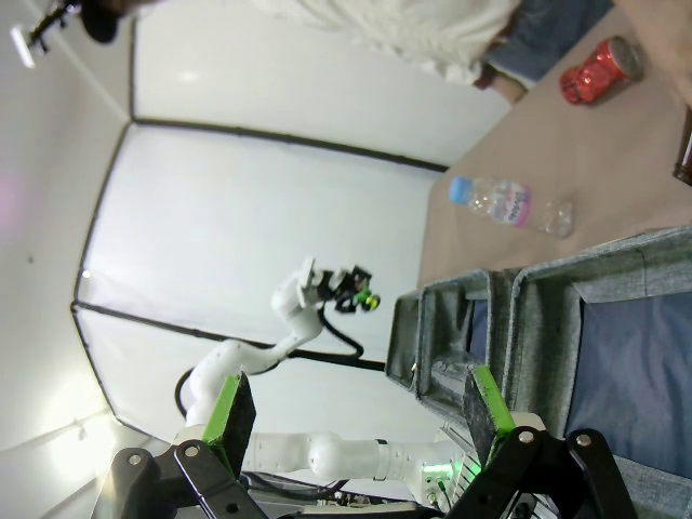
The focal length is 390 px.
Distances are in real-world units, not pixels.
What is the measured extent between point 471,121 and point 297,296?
108.9cm

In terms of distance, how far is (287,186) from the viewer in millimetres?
1630

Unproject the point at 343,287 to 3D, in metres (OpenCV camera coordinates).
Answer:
(-0.008, 0.050, 0.982)

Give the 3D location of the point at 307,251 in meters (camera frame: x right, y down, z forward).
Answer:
(-0.157, -0.064, 1.593)

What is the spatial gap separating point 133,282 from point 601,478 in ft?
5.552

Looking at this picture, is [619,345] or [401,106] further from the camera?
[401,106]

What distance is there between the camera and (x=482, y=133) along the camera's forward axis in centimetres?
161.1

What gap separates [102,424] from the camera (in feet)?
6.442

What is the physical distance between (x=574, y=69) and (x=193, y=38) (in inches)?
52.88

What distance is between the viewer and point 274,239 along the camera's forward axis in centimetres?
158.4

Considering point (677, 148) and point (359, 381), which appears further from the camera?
point (359, 381)

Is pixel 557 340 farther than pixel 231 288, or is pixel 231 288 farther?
pixel 231 288

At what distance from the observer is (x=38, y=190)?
4.754 feet

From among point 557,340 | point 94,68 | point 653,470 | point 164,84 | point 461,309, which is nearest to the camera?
point 653,470

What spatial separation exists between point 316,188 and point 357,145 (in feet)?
0.919

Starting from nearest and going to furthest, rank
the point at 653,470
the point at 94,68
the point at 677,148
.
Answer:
the point at 653,470 < the point at 677,148 < the point at 94,68

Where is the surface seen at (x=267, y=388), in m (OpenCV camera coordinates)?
(-0.315, 0.486, 1.508)

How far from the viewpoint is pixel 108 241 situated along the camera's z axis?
1.489 meters

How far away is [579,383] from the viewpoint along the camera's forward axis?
37.6 cm

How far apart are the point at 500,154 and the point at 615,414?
552 millimetres

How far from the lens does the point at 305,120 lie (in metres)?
1.593

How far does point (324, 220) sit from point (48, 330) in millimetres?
1513

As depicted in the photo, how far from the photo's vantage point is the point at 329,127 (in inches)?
63.47
